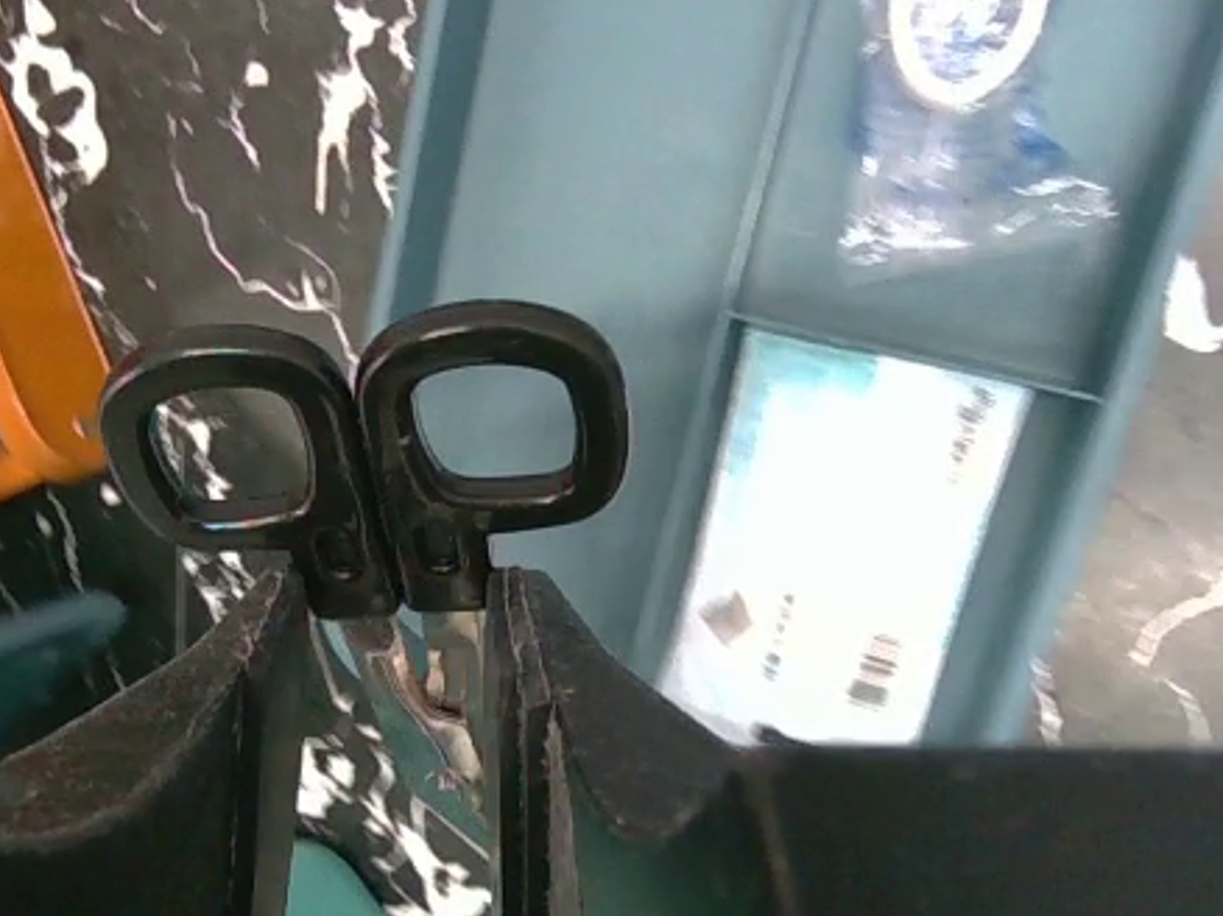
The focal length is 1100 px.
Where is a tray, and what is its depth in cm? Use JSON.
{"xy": [632, 132], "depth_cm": 25.4}
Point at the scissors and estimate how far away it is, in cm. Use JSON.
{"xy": [389, 532], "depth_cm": 14.0}
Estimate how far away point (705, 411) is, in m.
0.259
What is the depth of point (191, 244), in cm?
29.8
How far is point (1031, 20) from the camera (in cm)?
21.4
